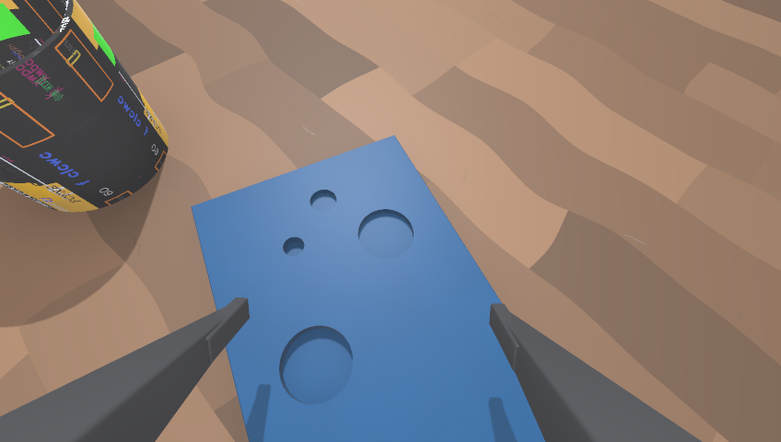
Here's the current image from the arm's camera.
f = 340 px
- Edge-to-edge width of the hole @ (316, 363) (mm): 34
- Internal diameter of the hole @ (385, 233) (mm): 31
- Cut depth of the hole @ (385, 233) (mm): 4
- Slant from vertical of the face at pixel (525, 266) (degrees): 90
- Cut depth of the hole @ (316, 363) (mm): 7
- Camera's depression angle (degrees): 62
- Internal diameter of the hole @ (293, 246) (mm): 12
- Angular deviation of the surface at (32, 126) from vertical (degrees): 2
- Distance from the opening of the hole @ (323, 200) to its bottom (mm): 4
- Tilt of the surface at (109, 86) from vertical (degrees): 2
